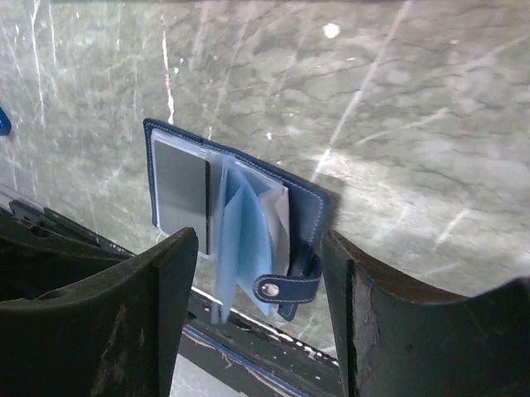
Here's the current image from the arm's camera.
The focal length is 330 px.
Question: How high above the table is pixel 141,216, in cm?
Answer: Approx. 0.0 centimeters

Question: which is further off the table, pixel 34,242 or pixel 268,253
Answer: Pixel 34,242

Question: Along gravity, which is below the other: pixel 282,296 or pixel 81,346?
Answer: Pixel 282,296

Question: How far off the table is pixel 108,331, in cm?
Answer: Approx. 14.4 centimeters

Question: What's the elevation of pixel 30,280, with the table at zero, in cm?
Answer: Approx. 12.1 centimeters

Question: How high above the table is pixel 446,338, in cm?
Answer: Approx. 12.4 centimeters

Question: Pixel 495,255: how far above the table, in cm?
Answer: Approx. 0.0 centimeters

